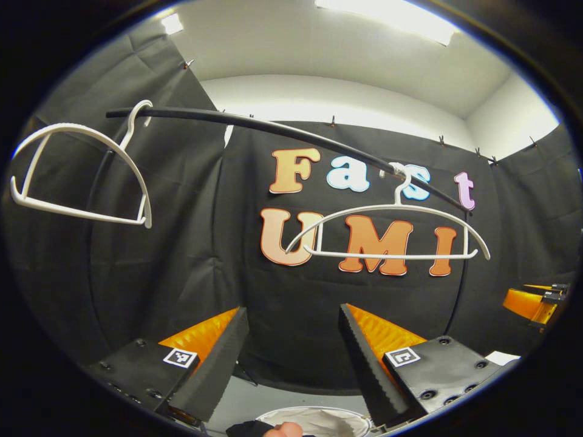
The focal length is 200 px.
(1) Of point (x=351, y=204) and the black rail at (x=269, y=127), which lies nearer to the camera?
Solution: The black rail at (x=269, y=127)
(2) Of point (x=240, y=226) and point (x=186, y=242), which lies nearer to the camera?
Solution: Point (x=186, y=242)
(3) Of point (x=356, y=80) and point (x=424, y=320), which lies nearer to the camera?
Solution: Point (x=424, y=320)
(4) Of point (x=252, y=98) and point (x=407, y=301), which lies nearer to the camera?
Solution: Point (x=407, y=301)
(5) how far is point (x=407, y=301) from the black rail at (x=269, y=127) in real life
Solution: 0.979 m
